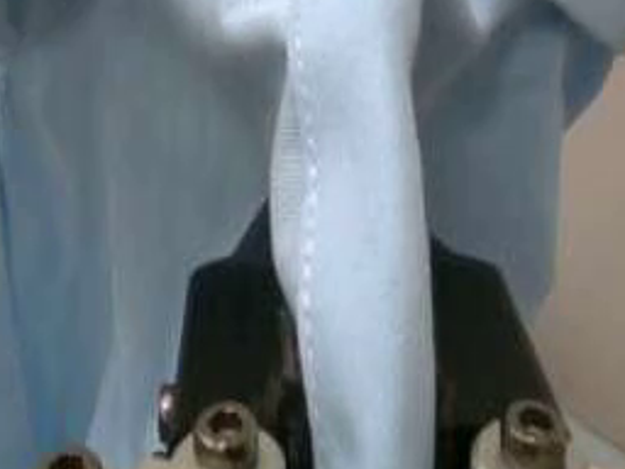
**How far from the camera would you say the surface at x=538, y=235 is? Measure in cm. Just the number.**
15.4

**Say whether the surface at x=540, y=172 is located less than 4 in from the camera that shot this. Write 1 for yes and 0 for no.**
0

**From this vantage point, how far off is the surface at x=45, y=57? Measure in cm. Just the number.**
16.8

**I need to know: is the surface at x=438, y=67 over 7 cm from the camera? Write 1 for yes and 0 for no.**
1

